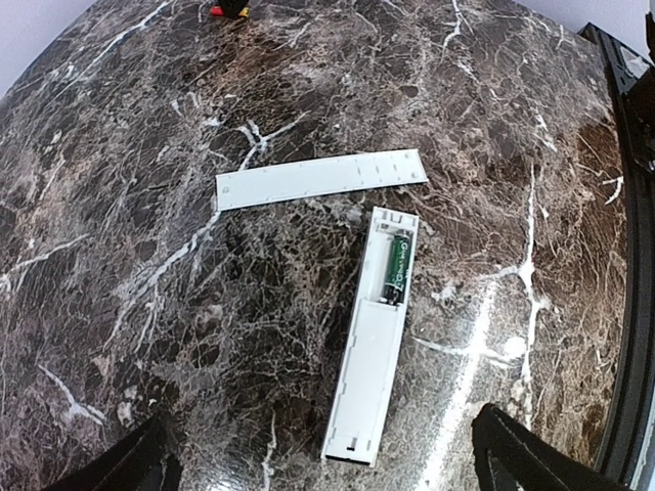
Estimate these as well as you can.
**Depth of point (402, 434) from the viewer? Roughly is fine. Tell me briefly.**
Approximately 19 cm.

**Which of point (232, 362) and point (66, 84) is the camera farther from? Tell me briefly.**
My answer is point (66, 84).

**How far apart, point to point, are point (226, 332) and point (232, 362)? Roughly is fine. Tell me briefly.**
Roughly 2 cm in a straight line.

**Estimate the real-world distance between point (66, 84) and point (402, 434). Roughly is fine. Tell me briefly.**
roughly 45 cm

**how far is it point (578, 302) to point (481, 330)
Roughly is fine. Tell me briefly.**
I get 9 cm.

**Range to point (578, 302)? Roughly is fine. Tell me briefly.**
The depth is 22 cm.

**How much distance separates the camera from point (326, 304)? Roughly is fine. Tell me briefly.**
The depth is 21 cm.

